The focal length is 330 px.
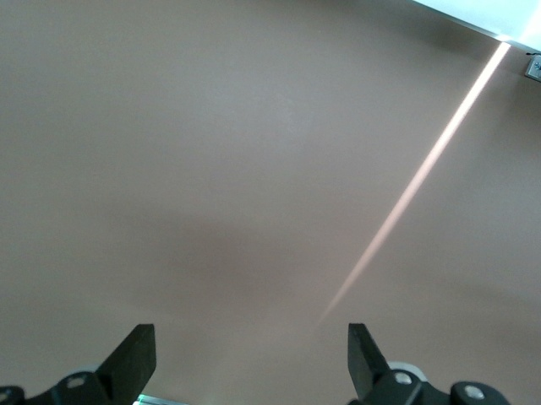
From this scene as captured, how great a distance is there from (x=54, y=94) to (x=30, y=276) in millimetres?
355

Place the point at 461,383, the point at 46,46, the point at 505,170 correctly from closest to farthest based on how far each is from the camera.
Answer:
the point at 461,383 → the point at 46,46 → the point at 505,170

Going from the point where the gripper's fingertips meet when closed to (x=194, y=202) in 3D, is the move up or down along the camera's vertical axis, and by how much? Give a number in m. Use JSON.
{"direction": "up", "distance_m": 0.069}

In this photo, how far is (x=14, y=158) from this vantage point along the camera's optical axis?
60.0 centimetres

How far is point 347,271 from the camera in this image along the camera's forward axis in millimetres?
690

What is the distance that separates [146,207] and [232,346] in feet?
1.128

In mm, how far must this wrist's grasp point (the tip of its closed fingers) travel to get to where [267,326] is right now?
565

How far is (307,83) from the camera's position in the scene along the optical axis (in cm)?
62.0

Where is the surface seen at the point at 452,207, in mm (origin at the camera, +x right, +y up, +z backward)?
(378, -2, -685)

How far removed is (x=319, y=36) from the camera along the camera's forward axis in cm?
60.8

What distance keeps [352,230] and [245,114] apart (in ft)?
1.037

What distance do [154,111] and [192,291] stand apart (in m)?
0.361

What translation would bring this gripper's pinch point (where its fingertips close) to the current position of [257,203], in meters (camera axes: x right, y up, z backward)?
(-0.021, 0.067, -0.486)

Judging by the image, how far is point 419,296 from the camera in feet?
2.339

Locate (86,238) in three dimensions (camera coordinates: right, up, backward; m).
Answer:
(-0.364, -0.063, -0.635)

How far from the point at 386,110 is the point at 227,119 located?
12.21 inches

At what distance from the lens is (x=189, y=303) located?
0.673 metres

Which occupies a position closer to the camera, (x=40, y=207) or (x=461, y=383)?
(x=461, y=383)

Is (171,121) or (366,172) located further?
(366,172)

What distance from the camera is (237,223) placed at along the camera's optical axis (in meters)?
0.654

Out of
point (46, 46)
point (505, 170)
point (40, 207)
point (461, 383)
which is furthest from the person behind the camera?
point (505, 170)

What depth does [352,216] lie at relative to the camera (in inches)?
26.40

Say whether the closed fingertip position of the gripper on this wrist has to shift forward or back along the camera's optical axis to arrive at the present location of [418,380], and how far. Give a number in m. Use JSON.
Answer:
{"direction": "back", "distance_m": 0.057}

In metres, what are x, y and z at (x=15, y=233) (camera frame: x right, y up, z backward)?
(-0.494, -0.052, -0.623)

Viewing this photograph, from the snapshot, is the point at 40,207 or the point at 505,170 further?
the point at 505,170

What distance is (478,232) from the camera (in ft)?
2.295

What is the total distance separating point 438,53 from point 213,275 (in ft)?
2.045
